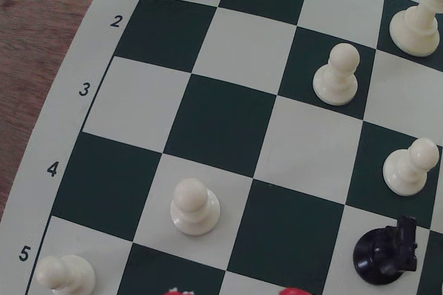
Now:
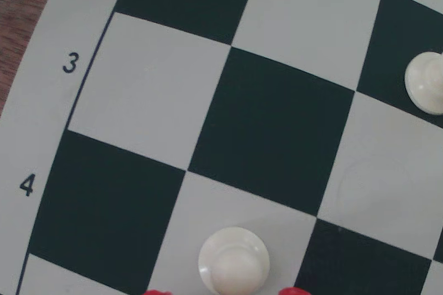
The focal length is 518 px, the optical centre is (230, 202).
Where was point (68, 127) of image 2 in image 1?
[83, 130]
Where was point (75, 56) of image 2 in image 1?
[87, 85]
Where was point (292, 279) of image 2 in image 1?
[237, 221]
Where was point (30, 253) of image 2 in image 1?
[52, 215]
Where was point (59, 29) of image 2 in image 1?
[76, 68]
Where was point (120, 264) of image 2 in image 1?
[117, 218]
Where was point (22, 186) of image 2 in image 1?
[49, 170]
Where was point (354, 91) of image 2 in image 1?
[276, 95]
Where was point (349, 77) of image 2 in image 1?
[272, 86]
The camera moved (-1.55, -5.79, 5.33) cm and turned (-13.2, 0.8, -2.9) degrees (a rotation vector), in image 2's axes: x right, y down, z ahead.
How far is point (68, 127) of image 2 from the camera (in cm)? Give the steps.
Same point in image 1: (83, 130)
Lens distortion: too large to triangulate
Depth ≈ 13.7 cm
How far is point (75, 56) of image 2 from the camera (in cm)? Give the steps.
Same point in image 1: (87, 85)
Lens distortion: too large to triangulate
Depth ≈ 13.8 cm
